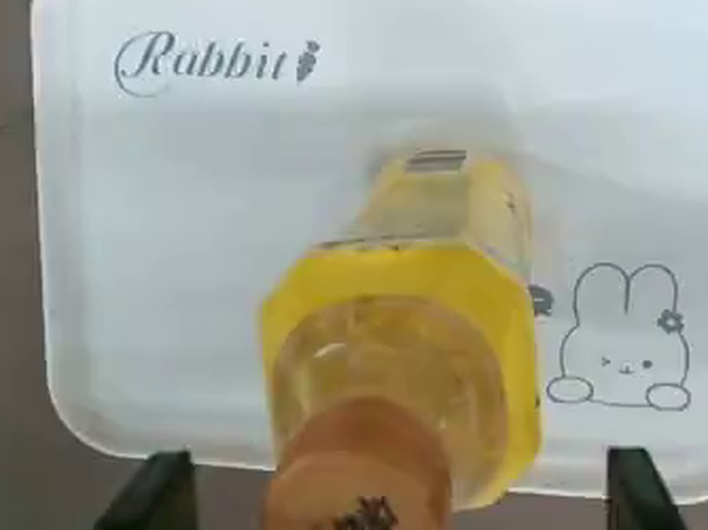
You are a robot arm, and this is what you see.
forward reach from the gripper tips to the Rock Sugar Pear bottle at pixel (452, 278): 0.6 in.
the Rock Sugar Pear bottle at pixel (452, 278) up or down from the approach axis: Up.
